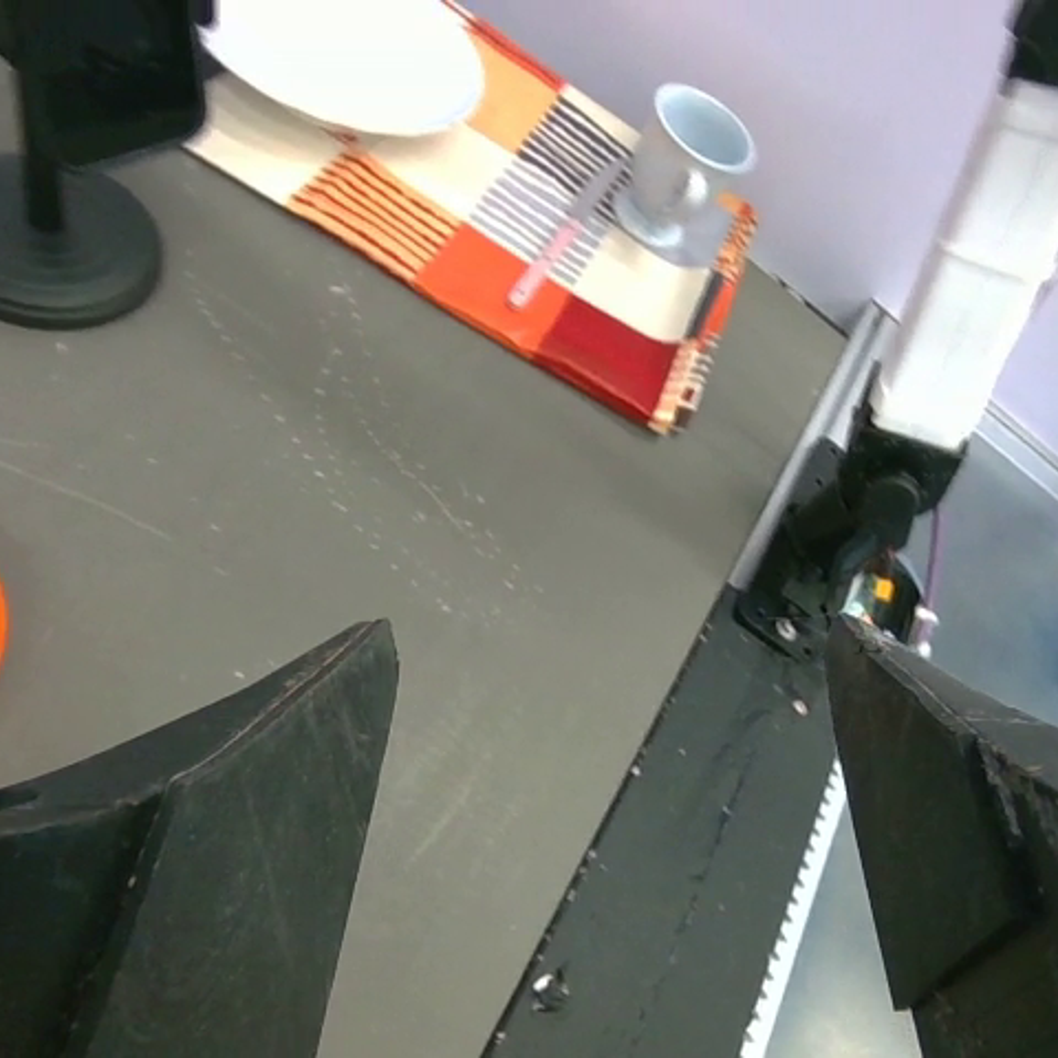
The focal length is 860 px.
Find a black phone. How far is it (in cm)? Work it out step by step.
Position in the image: (109, 67)
Endpoints: (25, 83), (201, 83)
Apparent size = 201 − 25 = 176 px
Actual size ≈ 7.2 cm
Distance from the camera = focal length × actual size ÷ apparent size = 860 × 7.2 ÷ 176 = 35.2 cm
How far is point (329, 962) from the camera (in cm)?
11.7
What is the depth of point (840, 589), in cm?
59.8
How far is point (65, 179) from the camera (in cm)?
47.1
